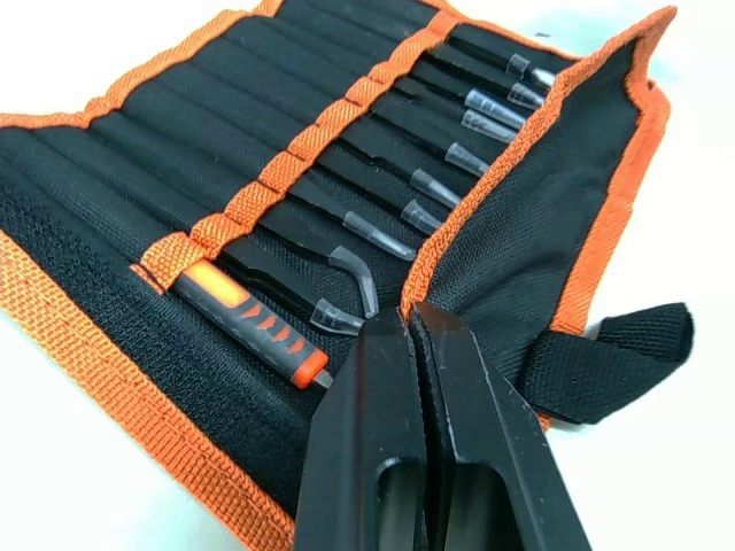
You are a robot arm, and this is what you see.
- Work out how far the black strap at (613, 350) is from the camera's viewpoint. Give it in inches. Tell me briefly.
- Close to 4.4in.
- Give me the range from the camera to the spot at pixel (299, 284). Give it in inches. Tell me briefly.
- Estimated at 4.7in.
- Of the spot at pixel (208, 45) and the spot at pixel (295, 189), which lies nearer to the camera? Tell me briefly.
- Looks like the spot at pixel (295, 189).
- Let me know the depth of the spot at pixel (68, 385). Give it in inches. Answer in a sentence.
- Its depth is about 4.2in.
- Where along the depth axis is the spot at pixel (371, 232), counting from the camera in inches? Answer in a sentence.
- Its depth is about 5.3in.
